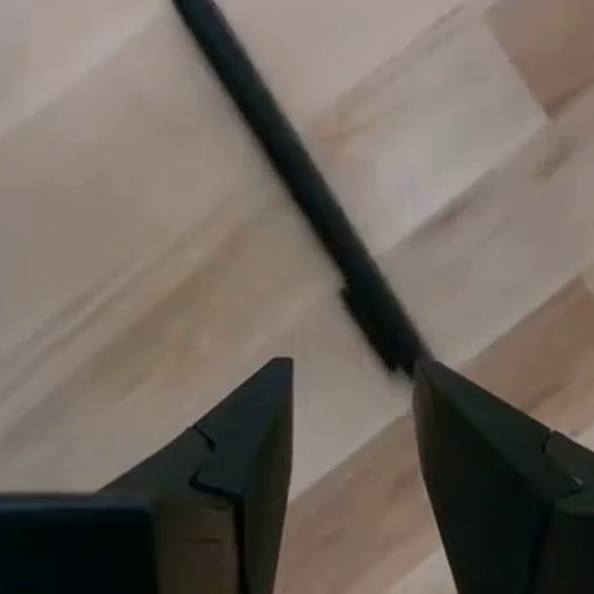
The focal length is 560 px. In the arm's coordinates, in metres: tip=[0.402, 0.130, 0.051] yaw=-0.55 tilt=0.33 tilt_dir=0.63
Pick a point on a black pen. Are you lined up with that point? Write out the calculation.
Black pen: at (295, 168)
Spot straight below the gripper: (321, 344)
Gap right in the image ≈ -0.008 m
Gap up in the image ≈ 0.051 m
Image right, in the arm's axes = (cos(yaw), sin(yaw)) = (cos(-0.55), sin(-0.55)) = (0.853, -0.523)
Image up, in the arm's axes = (-sin(yaw), cos(yaw)) = (0.523, 0.853)
Move = gap right · image right + gap up · image up = -0.008 · (0.853, -0.523) + 0.051 · (0.523, 0.853) = (0.020, 0.048) m
Target = tip + move = (0.402, 0.130) + (0.020, 0.048) = (0.422, 0.178) m
Length of the move = √(0.020² + 0.048²) = 0.052 m
Lined up (within 0.02 m)? 0.052 ≥ 0.02, so no
